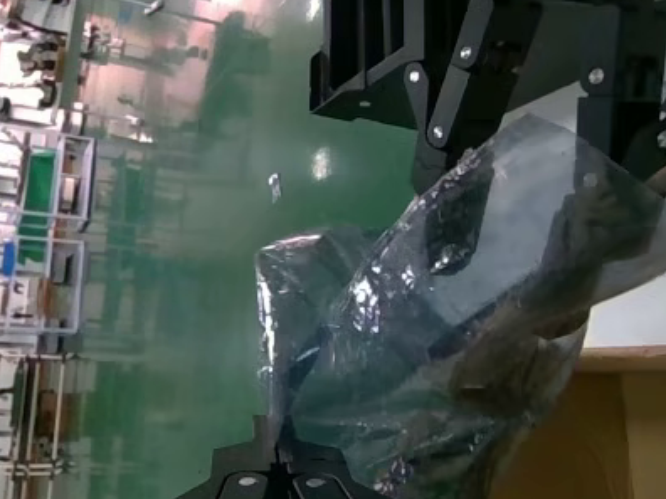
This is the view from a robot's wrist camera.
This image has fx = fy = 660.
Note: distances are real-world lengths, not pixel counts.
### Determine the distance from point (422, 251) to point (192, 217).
About 3.682 metres

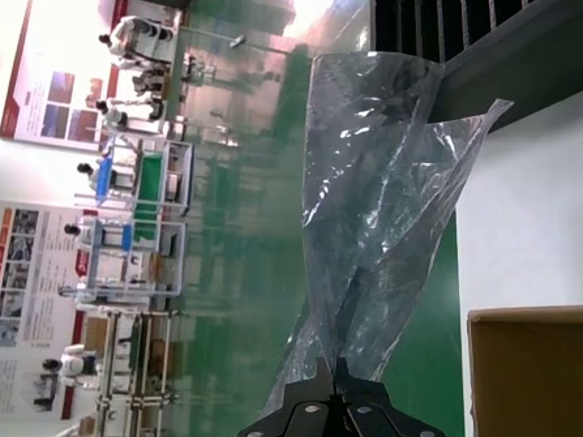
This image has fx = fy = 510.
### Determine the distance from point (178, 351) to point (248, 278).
About 2.659 metres

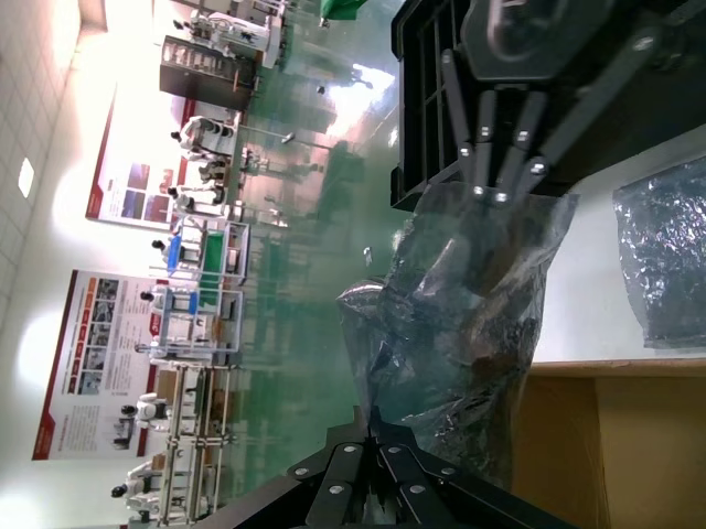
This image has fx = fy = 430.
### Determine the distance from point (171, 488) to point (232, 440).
About 0.988 metres

